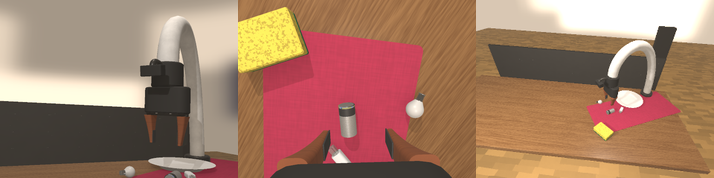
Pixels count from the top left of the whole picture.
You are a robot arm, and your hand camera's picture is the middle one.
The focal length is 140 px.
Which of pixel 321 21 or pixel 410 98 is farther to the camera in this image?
pixel 410 98

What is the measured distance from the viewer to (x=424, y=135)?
0.855 ft

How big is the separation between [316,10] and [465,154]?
0.362 m

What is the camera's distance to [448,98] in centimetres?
24.8

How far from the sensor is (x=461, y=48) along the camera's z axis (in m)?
0.232

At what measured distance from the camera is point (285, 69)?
0.225m

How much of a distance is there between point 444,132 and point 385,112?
117 mm

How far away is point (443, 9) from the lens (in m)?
0.220

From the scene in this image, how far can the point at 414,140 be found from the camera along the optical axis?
262 millimetres

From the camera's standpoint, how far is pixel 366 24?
219mm

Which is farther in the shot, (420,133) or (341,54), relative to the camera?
(420,133)

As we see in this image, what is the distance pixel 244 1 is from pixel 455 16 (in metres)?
0.313

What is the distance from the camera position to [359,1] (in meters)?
0.212

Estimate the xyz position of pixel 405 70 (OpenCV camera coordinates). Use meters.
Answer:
(0.079, -0.029, 0.234)

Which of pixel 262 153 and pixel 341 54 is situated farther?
pixel 262 153

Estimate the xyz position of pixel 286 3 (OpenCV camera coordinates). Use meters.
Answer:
(-0.102, -0.124, 0.209)

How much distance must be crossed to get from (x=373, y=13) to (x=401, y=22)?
4.5 cm

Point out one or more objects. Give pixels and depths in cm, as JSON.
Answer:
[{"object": "bulb", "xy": [415, 107], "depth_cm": 22.1}, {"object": "plug", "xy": [338, 155], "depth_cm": 24.2}, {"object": "battery", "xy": [347, 119], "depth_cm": 21.8}, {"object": "sponge", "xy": [269, 40], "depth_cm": 19.1}]
